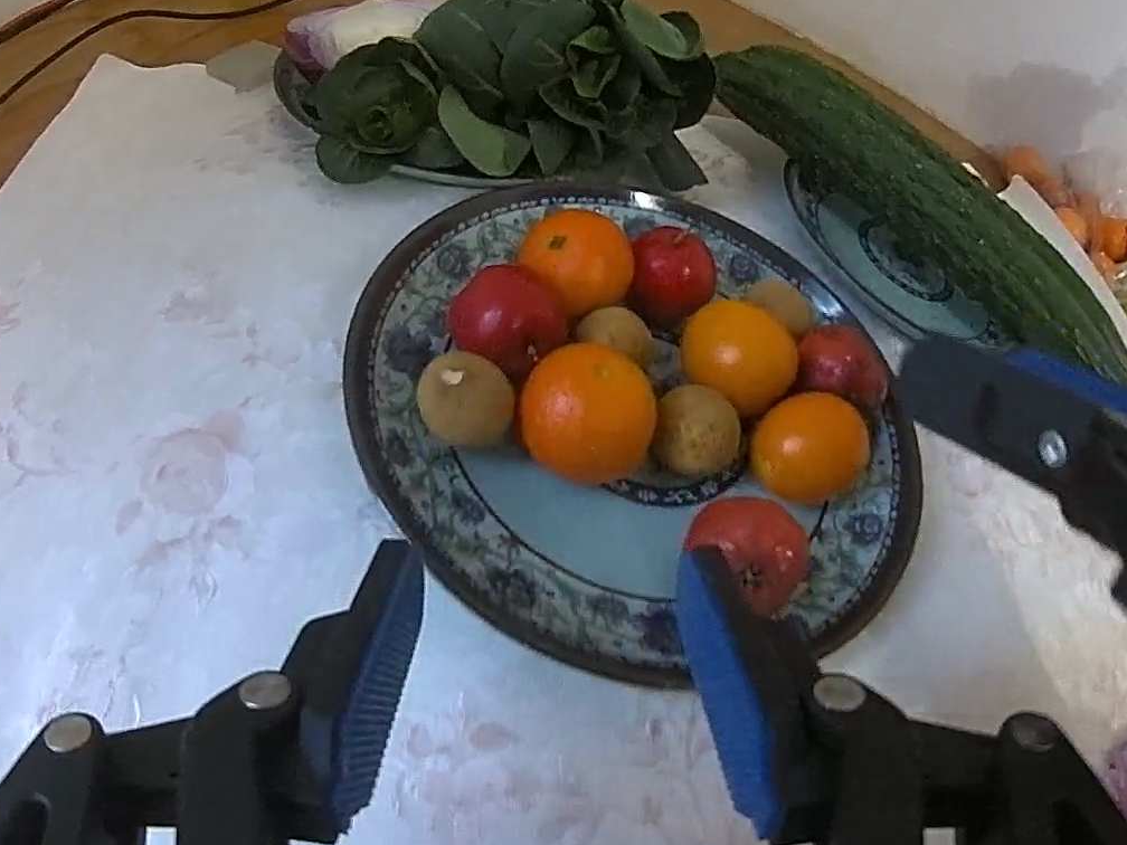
**Does the white flowered cloth near column 104, row 496 have to shift right or left so it's in the horizontal middle of the photo?**
right

**To reach the small round tan fruit near column 464, row 395 in this image, which way should the plate near column 570, row 567 go vertically?**
up

**Is the small round tan fruit near column 464, row 395 narrow enough to fit between fingers that open to 10 millimeters?**
No

**To get to the white flowered cloth near column 104, row 496 in this view, which way must the small round tan fruit near column 464, row 395 slide, left or right?**
left

**To put the plate near column 570, row 567 where the white flowered cloth near column 104, row 496 is, should it go right or left in the photo?**
left

